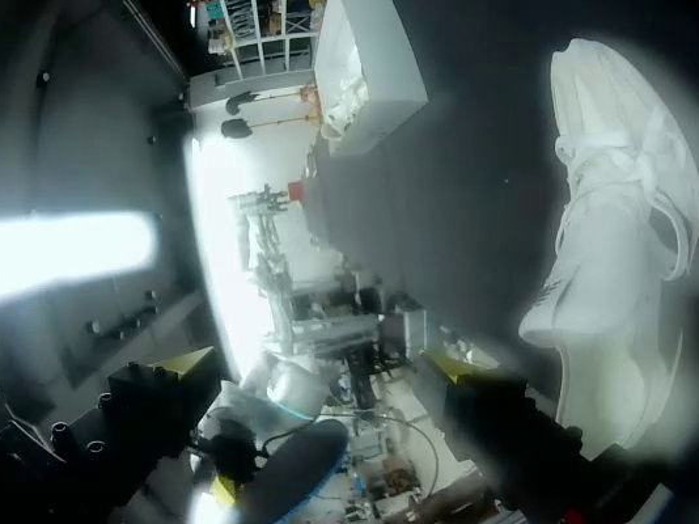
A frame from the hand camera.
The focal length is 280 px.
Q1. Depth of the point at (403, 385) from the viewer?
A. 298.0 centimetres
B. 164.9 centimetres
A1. A

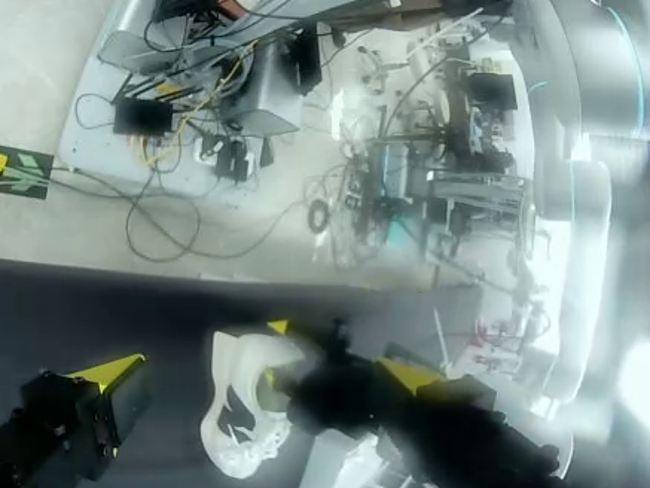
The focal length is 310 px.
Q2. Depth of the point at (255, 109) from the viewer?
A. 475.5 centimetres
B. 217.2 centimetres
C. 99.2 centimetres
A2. C

